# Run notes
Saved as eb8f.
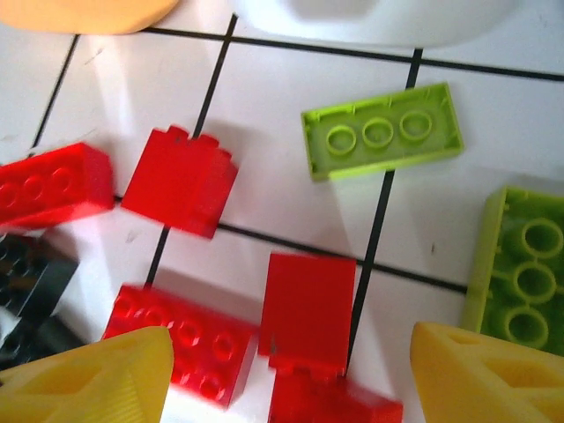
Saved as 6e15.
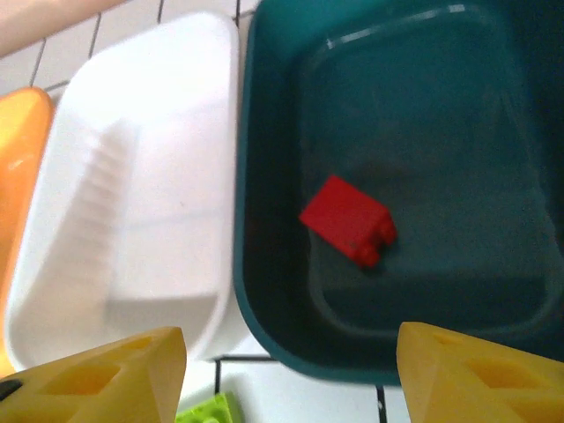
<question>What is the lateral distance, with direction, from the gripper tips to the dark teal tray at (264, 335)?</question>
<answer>left: 9 millimeters</answer>
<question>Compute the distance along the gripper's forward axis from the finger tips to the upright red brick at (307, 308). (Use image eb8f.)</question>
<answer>29 millimeters</answer>
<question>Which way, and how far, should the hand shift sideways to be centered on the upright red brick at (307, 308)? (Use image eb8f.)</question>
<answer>right: 7 millimeters</answer>
